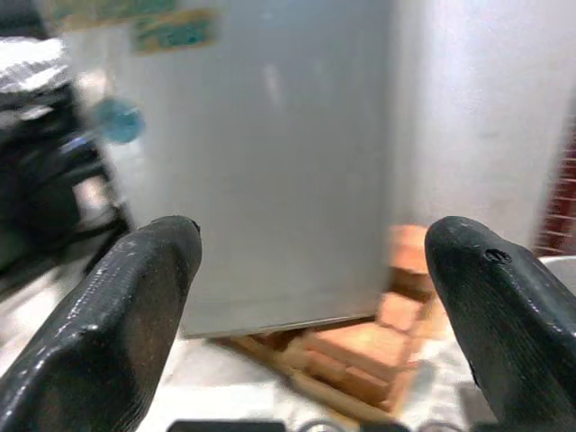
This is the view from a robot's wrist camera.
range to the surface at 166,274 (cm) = 7.7
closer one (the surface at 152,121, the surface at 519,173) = surface at 152,121
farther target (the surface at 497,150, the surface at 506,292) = surface at 497,150
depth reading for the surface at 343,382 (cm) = 80.6
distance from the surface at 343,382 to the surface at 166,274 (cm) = 82.3
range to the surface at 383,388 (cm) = 74.2
